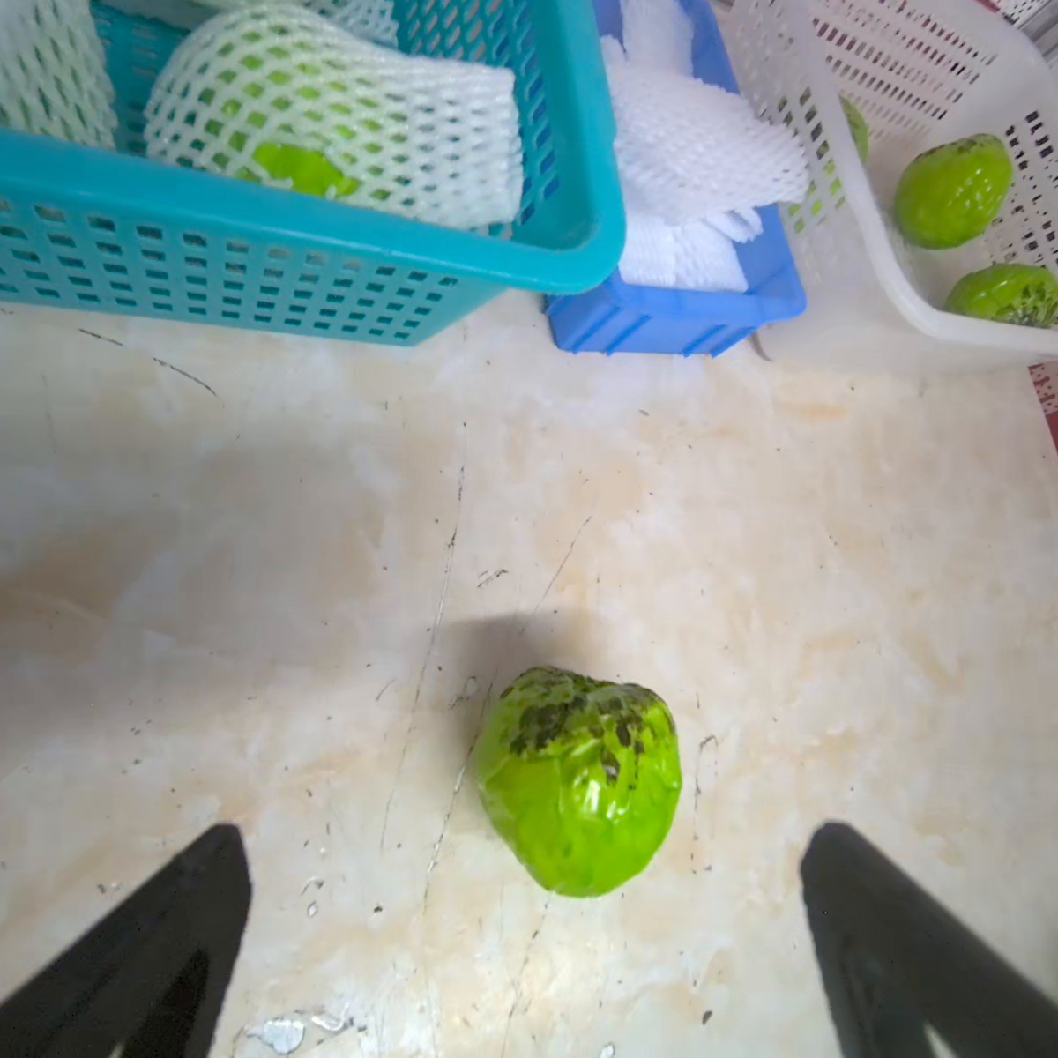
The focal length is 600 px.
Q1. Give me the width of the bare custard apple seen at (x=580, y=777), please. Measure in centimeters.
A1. 6.9 centimeters

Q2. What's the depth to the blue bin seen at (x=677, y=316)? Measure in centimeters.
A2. 27.2 centimeters

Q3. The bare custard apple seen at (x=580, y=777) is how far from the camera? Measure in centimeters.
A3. 18.1 centimeters

